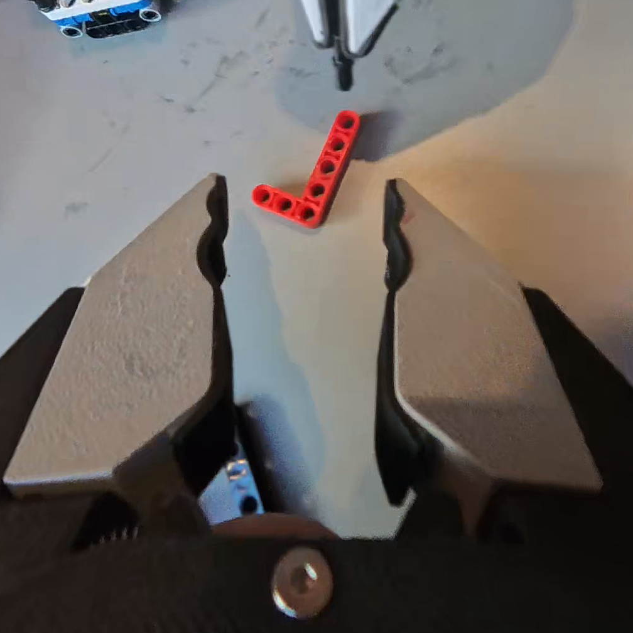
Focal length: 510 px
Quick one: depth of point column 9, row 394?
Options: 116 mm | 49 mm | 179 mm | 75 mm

75 mm

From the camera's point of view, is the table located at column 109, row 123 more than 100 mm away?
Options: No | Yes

Yes

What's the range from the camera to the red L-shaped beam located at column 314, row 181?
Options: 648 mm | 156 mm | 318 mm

156 mm

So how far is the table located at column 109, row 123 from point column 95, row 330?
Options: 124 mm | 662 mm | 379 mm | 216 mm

124 mm

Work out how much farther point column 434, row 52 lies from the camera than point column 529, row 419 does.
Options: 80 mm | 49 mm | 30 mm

80 mm

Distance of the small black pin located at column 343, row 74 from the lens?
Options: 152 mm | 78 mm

152 mm

